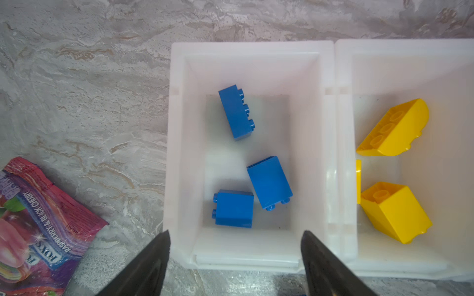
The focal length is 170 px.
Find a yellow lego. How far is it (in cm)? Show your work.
Location: (389, 140)
Edge pixels: (377, 156), (423, 100)
Apparent size = sqrt((423 - 377)^2 + (156 - 100)^2) = 72 px
True size ≈ 6.6 cm
Depth = focal length * true size / apparent size = 170 * 6.6 / 72 = 15.6 cm
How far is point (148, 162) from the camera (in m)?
0.20
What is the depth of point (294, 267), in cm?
14.8
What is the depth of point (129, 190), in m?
0.20
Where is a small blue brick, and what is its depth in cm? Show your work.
Location: (232, 213)
Edge pixels: (216, 206), (252, 210)
Apparent size = sqrt((252 - 216)^2 + (210 - 206)^2) = 36 px
True size ≈ 3.8 cm
Depth = focal length * true size / apparent size = 170 * 3.8 / 36 = 17.9 cm
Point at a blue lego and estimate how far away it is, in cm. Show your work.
Location: (272, 188)
Edge pixels: (255, 190), (285, 177)
Apparent size = sqrt((285 - 255)^2 + (190 - 177)^2) = 33 px
True size ≈ 3.1 cm
Depth = focal length * true size / apparent size = 170 * 3.1 / 33 = 16.0 cm
